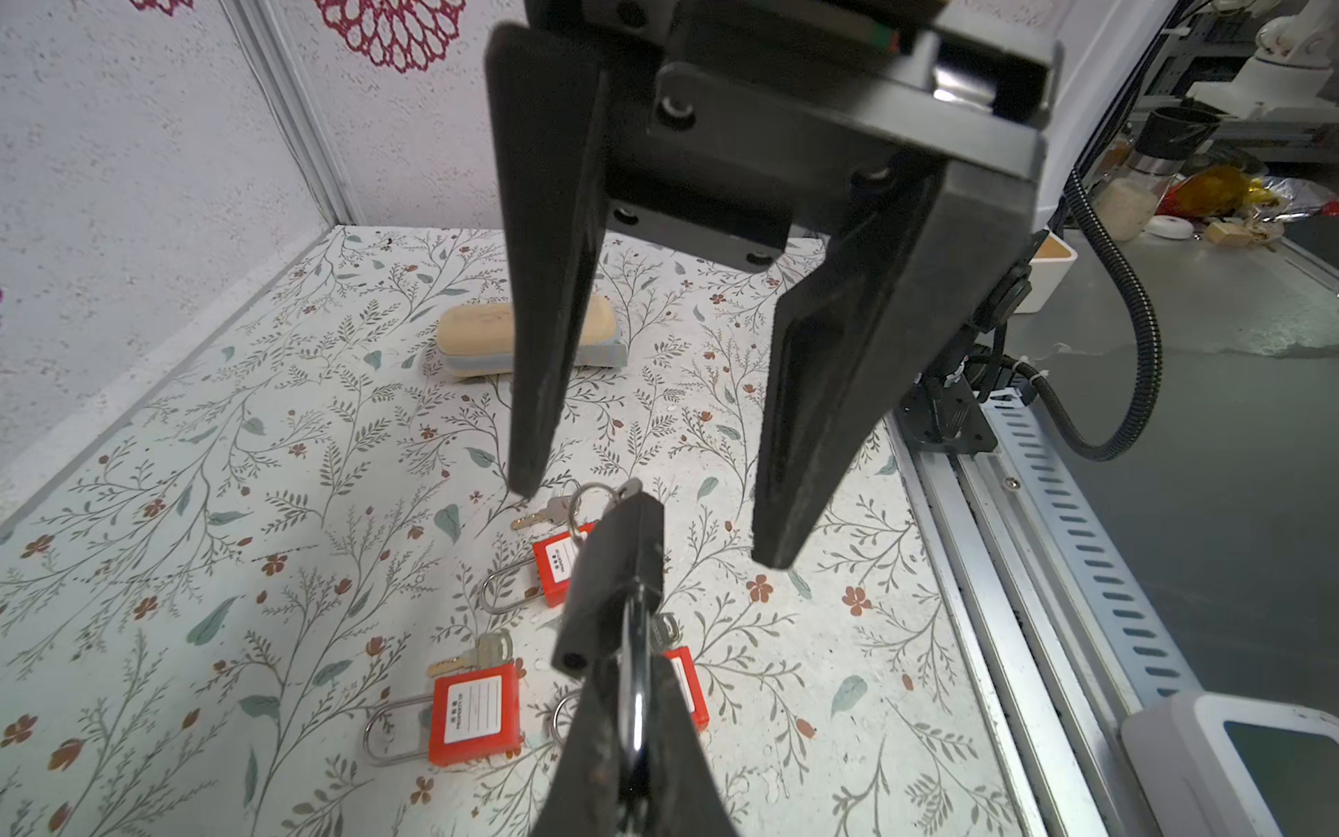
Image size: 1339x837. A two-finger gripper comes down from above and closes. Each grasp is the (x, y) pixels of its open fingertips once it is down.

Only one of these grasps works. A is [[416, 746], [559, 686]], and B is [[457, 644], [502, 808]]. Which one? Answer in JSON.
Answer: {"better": "B", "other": "blocked"}

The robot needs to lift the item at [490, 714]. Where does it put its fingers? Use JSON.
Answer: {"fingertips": [[421, 731], [539, 702]]}

